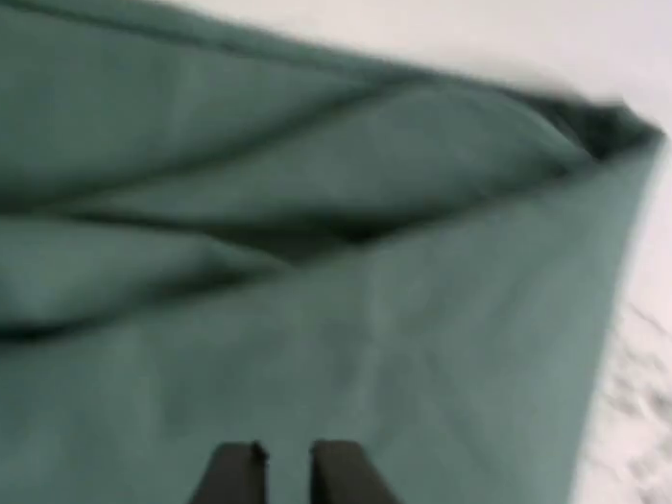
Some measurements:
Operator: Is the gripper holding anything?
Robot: Nothing that can be seen.
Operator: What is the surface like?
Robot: It is a whitish surface with some grey marbled patches.
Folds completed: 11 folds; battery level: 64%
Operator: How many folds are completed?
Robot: 11 folds have been completed.
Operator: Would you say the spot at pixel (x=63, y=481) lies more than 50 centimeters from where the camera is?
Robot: No
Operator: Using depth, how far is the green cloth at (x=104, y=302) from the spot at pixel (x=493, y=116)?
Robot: 14.4 centimeters
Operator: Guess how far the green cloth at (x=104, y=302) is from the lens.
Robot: 27.3 centimeters
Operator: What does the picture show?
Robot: A blurry close view of folded green fabric on a pale surface, with two dark gripper tips at the bottom edge.
